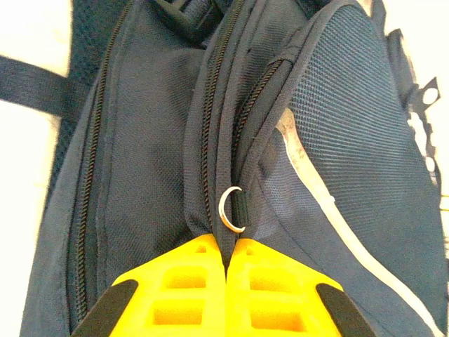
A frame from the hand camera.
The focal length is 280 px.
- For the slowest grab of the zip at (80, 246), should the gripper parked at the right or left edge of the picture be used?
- right
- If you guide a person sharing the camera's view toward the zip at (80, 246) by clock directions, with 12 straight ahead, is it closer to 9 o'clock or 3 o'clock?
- 9 o'clock
